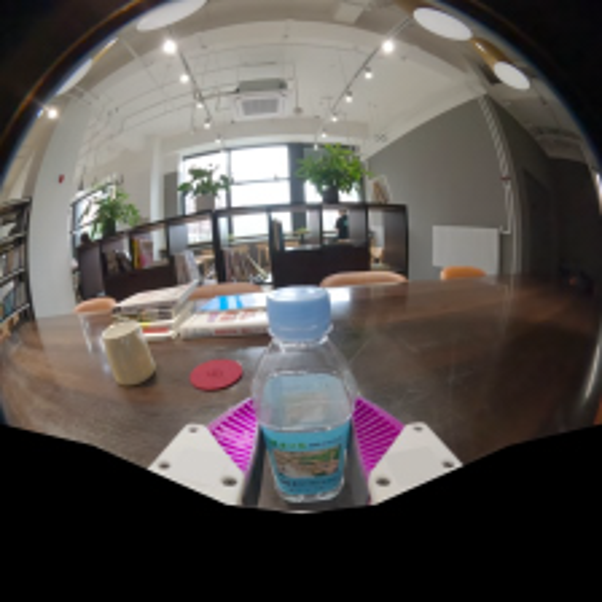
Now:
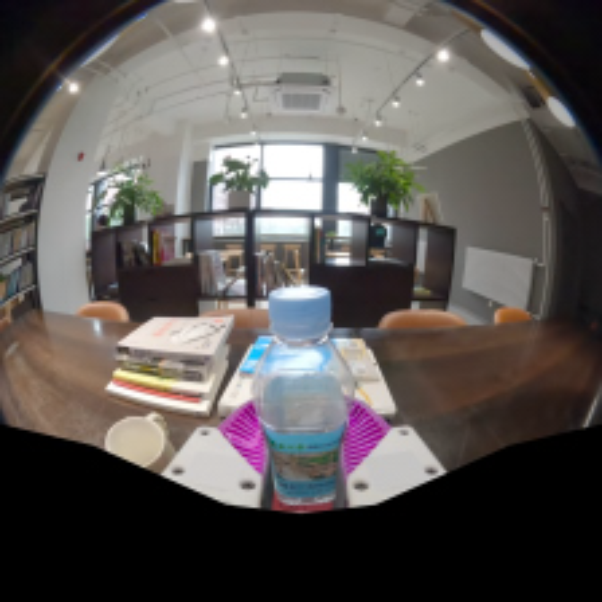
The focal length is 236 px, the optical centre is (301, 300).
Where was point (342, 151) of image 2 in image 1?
[306, 149]
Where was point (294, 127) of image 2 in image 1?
[257, 131]
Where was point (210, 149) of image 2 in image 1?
[180, 160]
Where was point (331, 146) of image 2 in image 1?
[296, 145]
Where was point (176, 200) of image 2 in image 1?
[150, 210]
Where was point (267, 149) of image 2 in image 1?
[234, 154]
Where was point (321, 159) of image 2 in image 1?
[286, 159]
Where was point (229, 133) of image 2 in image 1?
[196, 142]
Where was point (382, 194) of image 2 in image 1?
[334, 183]
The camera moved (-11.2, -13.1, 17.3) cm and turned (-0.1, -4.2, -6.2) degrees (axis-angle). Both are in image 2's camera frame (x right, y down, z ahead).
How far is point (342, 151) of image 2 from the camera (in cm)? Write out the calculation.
Match in image 1: (306, 149)
Lens distortion: too large to triangulate
Depth ≈ 531.9 cm
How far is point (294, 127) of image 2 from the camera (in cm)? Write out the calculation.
Match in image 1: (257, 131)
Lens distortion: too large to triangulate
Depth ≈ 456.3 cm
